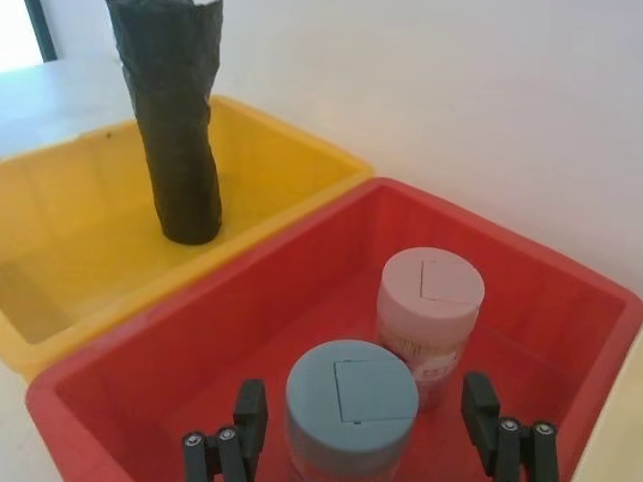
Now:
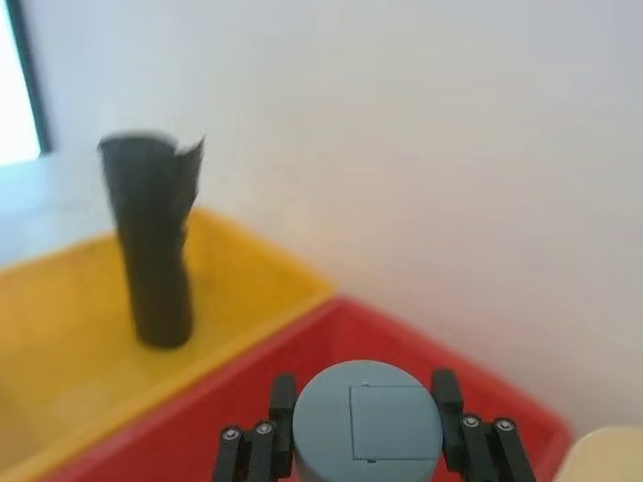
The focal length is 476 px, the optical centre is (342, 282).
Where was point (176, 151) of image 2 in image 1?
[196, 2]
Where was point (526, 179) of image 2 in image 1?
[599, 25]
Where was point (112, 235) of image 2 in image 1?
[128, 121]
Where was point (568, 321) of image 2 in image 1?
[636, 196]
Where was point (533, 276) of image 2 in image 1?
[598, 146]
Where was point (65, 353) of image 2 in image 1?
[90, 248]
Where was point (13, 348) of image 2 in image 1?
[36, 244]
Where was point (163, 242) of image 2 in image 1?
[186, 116]
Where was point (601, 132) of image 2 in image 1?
out of view
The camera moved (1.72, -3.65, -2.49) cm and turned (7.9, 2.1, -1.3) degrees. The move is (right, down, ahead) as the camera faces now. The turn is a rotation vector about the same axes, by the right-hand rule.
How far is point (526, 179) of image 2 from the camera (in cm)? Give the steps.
Same point in image 1: (599, 25)
Lens distortion: small
Without the rotation = (599, 25) rotated by (-7.9, -2.1, 1.3) degrees = (567, 113)
Disparity in y = 113 - 179 = -66 px
Pixels from centre = 113 - 282 = -169 px
Depth = (focal length · move down - pixels from centre · move ahead) / disparity = (476 · (-3.65) - (-169) · (-2.49)) / (-66) = (-1737.4 - 420.81) / (-66) = -2158.21 / (-66) = 32.7 cm
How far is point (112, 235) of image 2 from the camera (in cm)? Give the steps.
Same point in image 1: (128, 121)
Lens distortion: small
Without the rotation = (128, 121) rotated by (-7.9, -2.1, 1.3) degrees = (118, 184)
Disparity in y = 184 - 235 = -51 px
Pixels from centre = 184 - 282 = -98 px
Depth = (focal length · move down - pixels from centre · move ahead) / disparity = (476 · (-3.65) - (-98) · (-2.49)) / (-51) = (-1737.4 - 244.02) / (-51) = -1981.42 / (-51) = 38.9 cm
